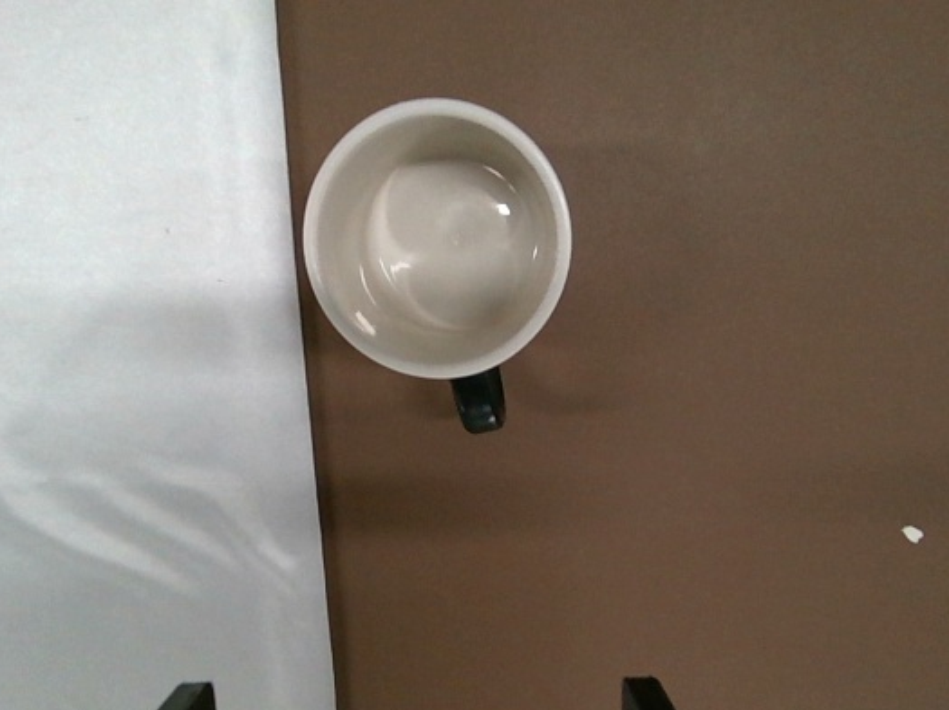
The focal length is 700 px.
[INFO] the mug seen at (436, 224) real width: 9.6cm
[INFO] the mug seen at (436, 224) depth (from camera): 32.2cm
